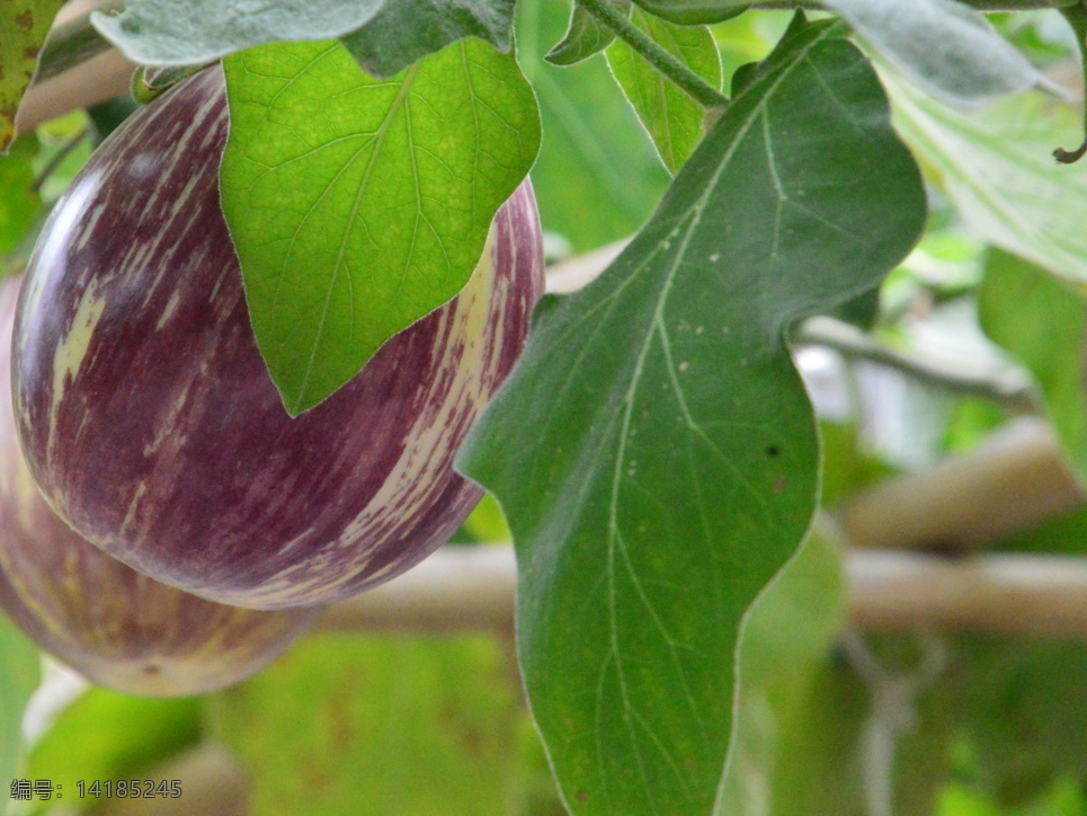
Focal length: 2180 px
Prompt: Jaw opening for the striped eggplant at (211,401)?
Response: 9.7 centimeters

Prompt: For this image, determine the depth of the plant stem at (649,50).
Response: 38.9 centimeters

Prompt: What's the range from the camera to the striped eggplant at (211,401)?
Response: 41.8 centimeters

